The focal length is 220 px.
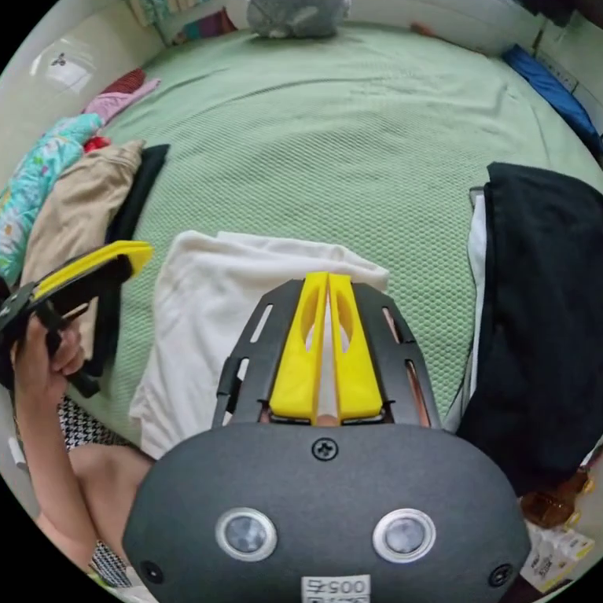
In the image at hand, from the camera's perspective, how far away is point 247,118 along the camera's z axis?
1.153ft

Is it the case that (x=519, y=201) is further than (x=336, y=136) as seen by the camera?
No

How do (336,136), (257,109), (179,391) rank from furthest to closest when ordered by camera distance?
1. (257,109)
2. (336,136)
3. (179,391)

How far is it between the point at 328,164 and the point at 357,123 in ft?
0.391

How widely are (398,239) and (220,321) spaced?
24.4 centimetres

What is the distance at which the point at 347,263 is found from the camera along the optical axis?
250 millimetres

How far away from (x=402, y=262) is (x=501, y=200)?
15.4cm

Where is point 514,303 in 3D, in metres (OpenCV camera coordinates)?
(0.217, 0.008, 0.158)

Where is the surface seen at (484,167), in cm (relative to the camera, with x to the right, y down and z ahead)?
(31.1, -22.9, 24.8)

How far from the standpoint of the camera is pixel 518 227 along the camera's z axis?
15.6 cm

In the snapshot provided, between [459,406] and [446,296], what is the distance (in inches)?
5.32

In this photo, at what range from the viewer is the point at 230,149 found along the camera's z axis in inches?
13.13

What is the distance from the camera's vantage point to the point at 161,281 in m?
0.287

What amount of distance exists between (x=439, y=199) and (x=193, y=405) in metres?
0.441

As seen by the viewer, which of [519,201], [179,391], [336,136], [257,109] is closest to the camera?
[519,201]

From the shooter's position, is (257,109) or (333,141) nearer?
(333,141)

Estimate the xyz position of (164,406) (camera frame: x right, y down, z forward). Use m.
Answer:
(-0.198, 0.150, 0.266)

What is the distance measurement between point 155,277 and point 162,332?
9.3 cm

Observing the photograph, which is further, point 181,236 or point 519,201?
point 181,236

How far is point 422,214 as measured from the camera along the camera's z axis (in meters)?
0.253

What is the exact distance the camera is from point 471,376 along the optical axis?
195 mm

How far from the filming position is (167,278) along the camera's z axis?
284 millimetres

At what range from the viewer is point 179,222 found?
0.320 metres
